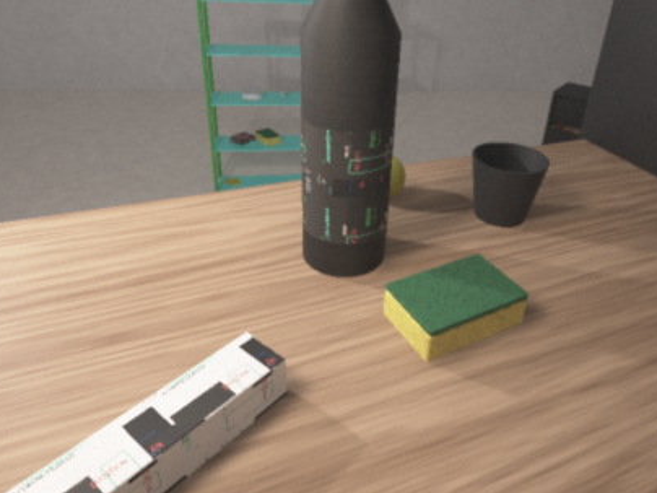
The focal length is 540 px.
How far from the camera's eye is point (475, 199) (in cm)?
63.2

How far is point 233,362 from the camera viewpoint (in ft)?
1.31

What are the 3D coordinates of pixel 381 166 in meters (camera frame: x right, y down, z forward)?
(0.050, -0.074, 0.488)

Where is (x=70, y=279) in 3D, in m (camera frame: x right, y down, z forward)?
(-0.243, 0.028, 0.542)

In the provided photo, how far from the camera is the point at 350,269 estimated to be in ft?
1.76

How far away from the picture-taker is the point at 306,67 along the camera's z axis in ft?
1.47

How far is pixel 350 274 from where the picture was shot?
1.777 feet

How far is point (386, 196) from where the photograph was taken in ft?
1.70

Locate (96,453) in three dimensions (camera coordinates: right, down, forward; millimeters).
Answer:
(-134, 119, 342)

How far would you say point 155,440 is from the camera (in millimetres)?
348

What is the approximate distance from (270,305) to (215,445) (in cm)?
15.3

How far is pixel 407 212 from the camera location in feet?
2.14

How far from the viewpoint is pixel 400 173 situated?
2.133ft
